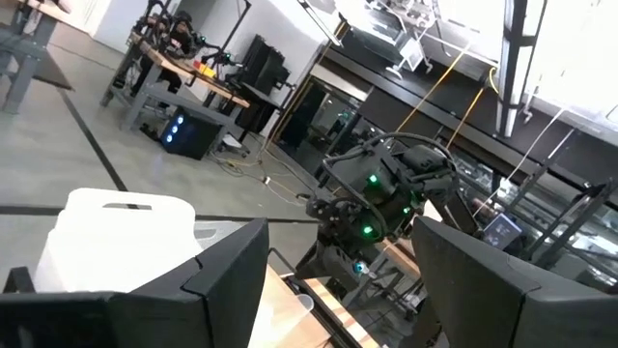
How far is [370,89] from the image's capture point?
17.023 ft

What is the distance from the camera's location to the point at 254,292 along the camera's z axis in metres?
0.088

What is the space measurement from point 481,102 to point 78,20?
19.727 feet

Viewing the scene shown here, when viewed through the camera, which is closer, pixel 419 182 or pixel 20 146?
pixel 419 182

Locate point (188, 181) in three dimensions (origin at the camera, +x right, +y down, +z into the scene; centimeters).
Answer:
(-126.1, 4.1, 319.1)

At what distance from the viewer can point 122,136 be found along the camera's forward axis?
125.85 inches

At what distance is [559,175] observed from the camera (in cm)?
434.2

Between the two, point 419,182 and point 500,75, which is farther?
point 500,75

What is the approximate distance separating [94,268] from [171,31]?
3.463 meters

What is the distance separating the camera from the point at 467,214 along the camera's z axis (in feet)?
1.602

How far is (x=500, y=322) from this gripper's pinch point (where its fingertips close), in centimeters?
5.5

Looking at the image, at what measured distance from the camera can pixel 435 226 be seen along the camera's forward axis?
0.308 ft

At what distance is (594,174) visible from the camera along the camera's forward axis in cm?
418.0

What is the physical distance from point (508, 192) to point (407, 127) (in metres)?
1.768

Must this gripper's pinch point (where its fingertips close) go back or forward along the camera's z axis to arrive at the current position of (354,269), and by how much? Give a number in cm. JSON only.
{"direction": "forward", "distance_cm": 28.4}

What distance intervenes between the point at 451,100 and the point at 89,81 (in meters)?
5.089

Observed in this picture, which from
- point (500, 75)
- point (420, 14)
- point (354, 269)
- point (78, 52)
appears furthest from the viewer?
point (78, 52)

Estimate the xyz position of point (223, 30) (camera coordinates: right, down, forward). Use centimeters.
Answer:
(-124.4, -205.8, 436.5)

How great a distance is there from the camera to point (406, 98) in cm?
506.1

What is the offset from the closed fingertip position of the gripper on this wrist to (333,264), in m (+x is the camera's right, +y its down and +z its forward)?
(0.017, 0.090, 0.283)

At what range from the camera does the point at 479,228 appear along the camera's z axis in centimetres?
51.5

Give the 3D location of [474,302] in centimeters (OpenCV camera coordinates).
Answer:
(3.8, 2.9, 7.2)

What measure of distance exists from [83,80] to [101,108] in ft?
2.351

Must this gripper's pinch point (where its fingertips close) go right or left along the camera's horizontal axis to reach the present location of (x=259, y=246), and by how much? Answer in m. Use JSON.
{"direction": "left", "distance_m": 0.025}

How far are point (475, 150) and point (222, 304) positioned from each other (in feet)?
17.386

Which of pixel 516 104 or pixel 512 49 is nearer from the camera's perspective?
pixel 512 49

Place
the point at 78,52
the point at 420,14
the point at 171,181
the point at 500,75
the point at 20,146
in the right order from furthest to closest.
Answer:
the point at 78,52, the point at 420,14, the point at 171,181, the point at 500,75, the point at 20,146
